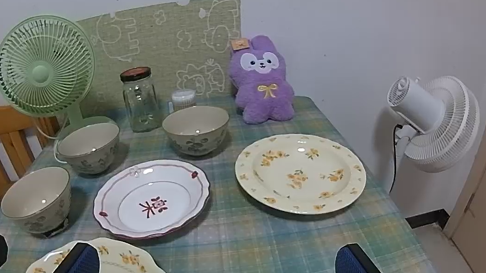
[INFO] range to the green fan @ (44,65): 440 mm
[INFO] gripper opening for the purple plush rabbit: 115 mm
[INFO] the white fan @ (441,111) camera distance: 572 mm
